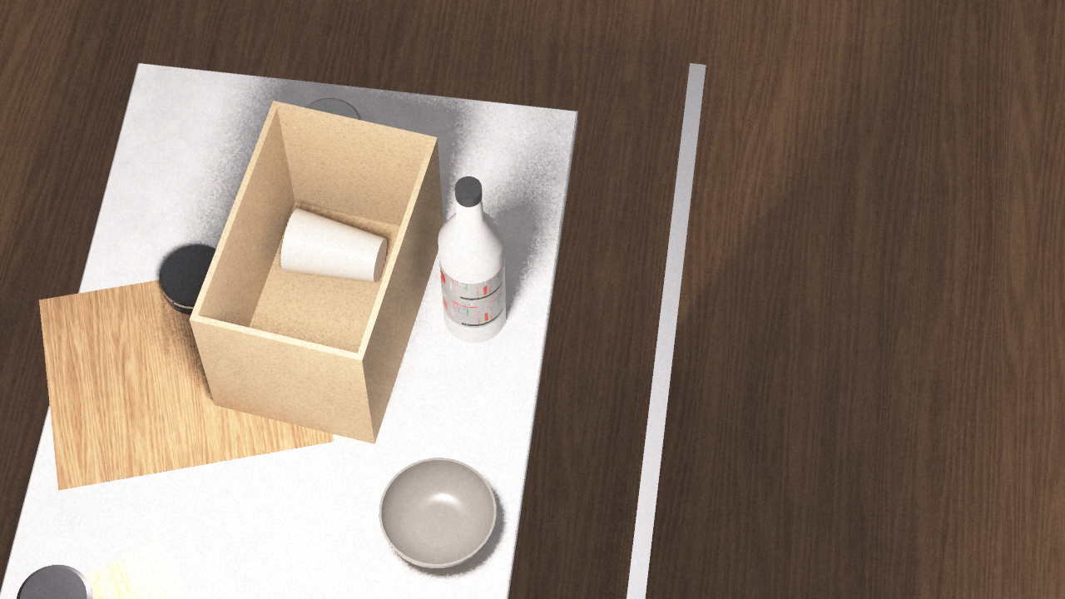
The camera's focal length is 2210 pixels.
viewer distance to the cup located at (331,249) (m) = 2.66
depth reading for the point at (364,250) (m) = 2.66
range to the point at (277,71) (m) = 3.72
